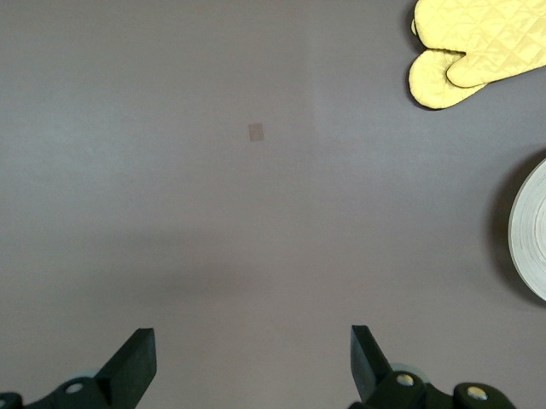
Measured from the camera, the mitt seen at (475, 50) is 52 cm away.
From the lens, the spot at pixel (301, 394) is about 61 cm away.
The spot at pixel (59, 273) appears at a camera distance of 60 cm.
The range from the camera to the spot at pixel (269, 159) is 57 cm.
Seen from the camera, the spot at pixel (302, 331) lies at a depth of 60 cm.
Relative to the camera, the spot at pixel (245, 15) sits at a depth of 55 cm.
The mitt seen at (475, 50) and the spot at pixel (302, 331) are 55 cm apart.
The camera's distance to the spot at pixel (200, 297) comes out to 60 cm.
